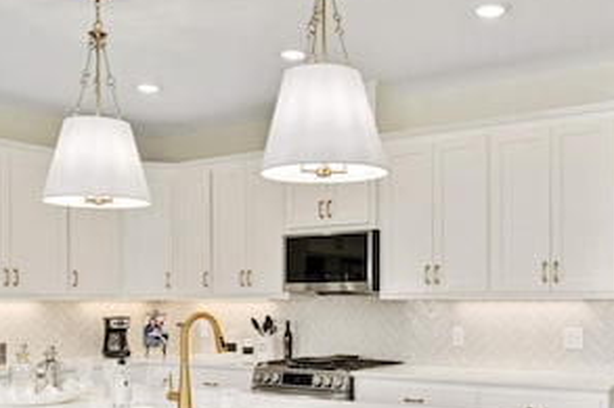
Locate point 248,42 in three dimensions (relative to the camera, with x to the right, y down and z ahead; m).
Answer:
(-0.31, -0.86, 4.61)

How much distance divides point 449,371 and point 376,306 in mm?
877

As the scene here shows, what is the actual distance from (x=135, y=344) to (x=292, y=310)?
4.85 ft

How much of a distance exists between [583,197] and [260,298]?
8.20 ft

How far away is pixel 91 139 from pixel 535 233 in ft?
8.14

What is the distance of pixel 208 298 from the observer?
6142 mm

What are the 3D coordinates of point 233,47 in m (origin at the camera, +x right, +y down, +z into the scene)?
(-0.39, -0.86, 4.69)

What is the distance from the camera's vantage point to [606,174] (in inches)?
170

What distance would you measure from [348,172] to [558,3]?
65.5 inches

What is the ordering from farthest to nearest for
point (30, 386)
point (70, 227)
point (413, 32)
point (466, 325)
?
point (70, 227), point (466, 325), point (413, 32), point (30, 386)

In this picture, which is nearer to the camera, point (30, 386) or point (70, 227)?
point (30, 386)

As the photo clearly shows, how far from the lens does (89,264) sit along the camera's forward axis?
6.24 m

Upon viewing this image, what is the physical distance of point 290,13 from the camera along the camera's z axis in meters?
4.16

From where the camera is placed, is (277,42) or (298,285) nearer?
(277,42)

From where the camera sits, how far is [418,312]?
5.42 m

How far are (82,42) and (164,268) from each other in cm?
223

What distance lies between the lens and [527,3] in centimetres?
388

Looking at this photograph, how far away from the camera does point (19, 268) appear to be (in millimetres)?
5746

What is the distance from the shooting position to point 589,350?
15.3ft

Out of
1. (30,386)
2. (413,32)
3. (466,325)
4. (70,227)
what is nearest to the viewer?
(30,386)

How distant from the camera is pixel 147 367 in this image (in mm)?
6153

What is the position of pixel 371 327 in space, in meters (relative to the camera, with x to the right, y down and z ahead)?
(0.46, 0.87, 5.63)

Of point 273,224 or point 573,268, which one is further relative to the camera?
point 273,224
